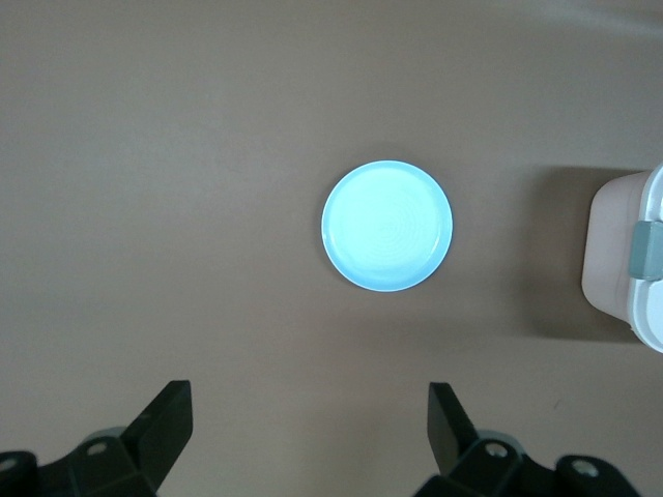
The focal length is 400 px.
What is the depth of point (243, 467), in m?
0.621
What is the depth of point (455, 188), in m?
0.584
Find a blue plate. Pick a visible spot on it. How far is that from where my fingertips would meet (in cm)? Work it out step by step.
Where the fingertips would meet: at (309, 404), depth ≈ 16.4 cm
Blue plate: at (387, 222), depth ≈ 58.3 cm
Forward = object depth - fingertip depth = 58.3 - 16.4 = 41.9 cm
Right of the fingertips ≈ 8.7 cm
Down from the fingertips ≈ -10.7 cm
Total distance = √(forward² + right² + down²) = √(41.9² + 8.7² + (-10.7)²) = 44.1 cm
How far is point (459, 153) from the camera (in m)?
0.579
